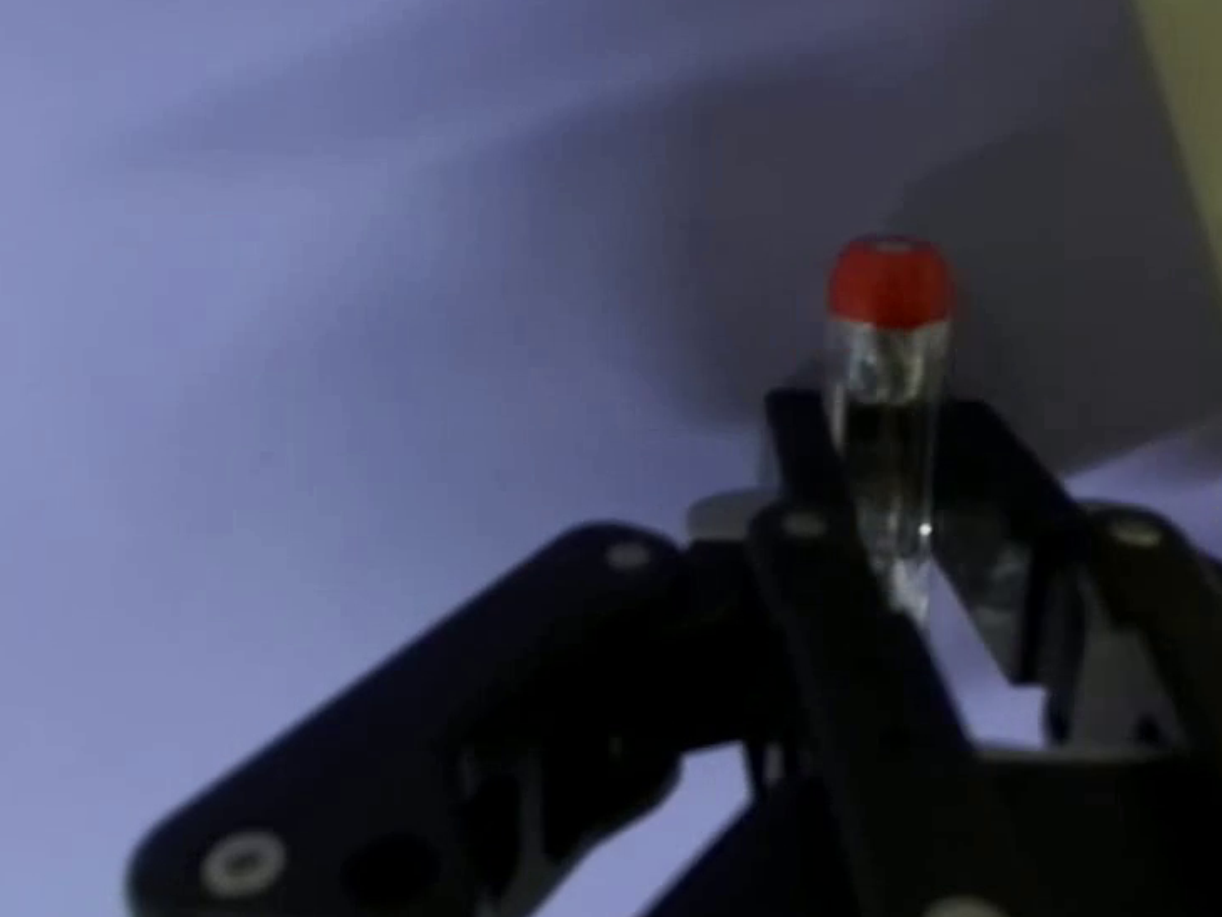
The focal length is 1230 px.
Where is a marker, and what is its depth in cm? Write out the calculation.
Location: (890, 394)
Opposite edges: (829, 427), (935, 433)
Size in pixels = √((935 − 829)² + (433 − 427)²) = 106 px
Actual size ≈ 1.3 cm
Depth = focal length × actual size ÷ size in pixels = 1230 × 1.3 ÷ 106 = 15.1 cm
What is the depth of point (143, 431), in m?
0.18
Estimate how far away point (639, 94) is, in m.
0.16
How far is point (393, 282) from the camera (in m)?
0.17
